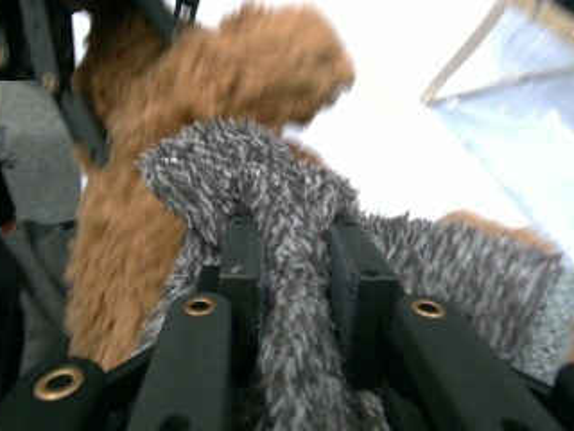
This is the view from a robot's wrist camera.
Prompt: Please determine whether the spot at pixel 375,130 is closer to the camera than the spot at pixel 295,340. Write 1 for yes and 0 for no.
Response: 0

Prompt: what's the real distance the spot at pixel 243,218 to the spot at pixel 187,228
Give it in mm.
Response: 19 mm

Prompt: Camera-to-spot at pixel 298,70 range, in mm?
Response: 177 mm

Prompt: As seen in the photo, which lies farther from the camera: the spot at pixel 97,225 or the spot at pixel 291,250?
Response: the spot at pixel 97,225

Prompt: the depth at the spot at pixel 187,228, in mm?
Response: 109 mm

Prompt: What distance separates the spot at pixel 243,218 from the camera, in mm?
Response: 101 mm

